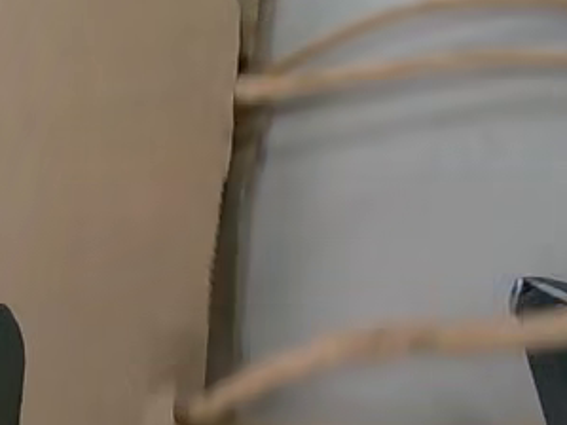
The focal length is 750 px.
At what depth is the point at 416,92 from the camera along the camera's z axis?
0.146 metres

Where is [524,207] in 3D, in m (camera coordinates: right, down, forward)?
(0.038, -0.001, 0.125)

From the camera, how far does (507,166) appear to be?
0.426 feet

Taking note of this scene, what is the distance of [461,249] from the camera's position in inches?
4.98

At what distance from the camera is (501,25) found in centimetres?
14.2

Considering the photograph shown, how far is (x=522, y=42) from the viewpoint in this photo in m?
0.138

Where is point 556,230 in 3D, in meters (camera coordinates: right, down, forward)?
(0.041, 0.003, 0.120)

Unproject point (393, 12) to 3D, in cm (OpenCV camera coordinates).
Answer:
(2.1, -4.0, 15.6)

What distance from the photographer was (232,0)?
0.165m

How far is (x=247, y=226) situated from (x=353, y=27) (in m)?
0.047

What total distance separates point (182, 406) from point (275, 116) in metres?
0.066

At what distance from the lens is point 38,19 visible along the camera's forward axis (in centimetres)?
17.3

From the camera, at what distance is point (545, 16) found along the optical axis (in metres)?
0.138

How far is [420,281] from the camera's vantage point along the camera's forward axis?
0.417 ft
